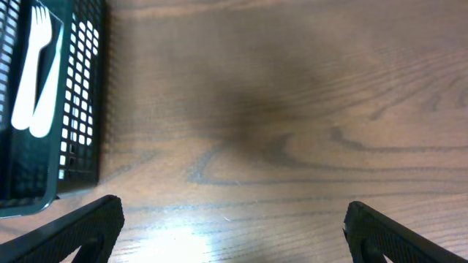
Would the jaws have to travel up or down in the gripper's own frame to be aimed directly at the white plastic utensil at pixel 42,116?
down

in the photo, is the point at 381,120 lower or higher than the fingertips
higher

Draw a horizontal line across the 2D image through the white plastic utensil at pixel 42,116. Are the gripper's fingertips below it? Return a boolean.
true

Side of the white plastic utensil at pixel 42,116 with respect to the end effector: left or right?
left

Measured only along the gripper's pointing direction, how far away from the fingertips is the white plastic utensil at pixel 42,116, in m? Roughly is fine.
0.19 meters

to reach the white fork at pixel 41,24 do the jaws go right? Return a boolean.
false

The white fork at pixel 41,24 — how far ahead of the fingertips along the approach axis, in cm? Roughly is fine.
27 centimeters

